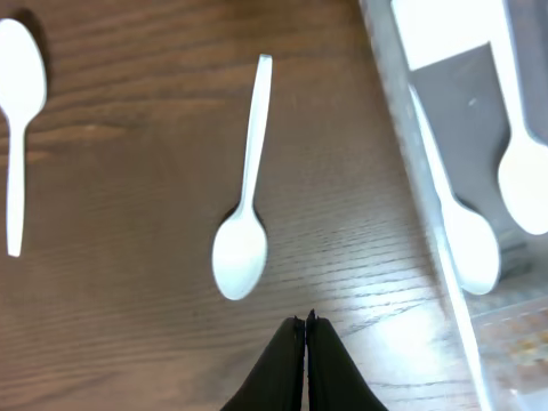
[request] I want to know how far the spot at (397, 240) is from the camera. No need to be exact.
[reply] 26 centimetres
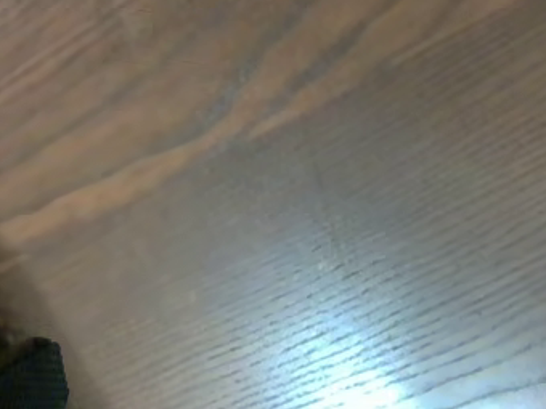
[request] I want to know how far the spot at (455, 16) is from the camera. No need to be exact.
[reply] 22 centimetres
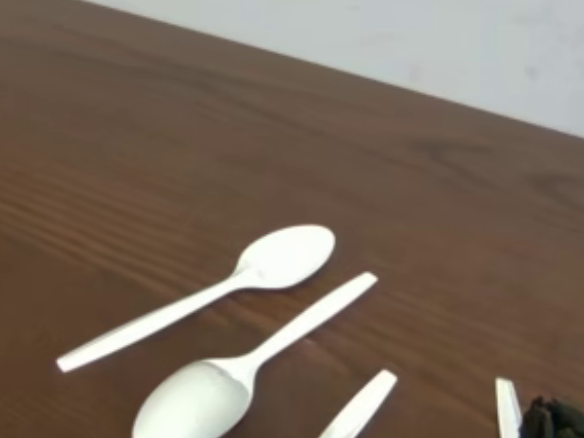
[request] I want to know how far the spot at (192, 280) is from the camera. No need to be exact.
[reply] 36 centimetres
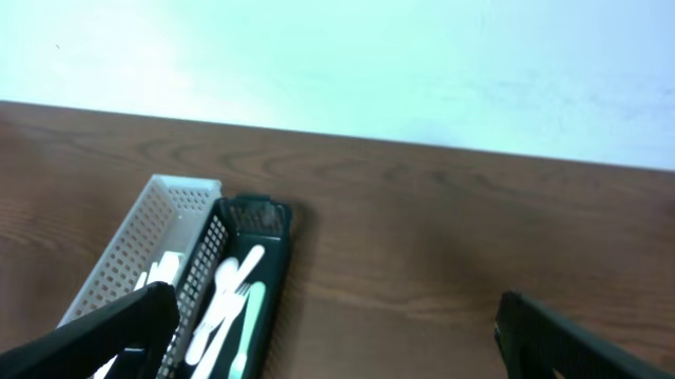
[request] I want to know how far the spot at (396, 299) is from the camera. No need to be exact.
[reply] 50 centimetres
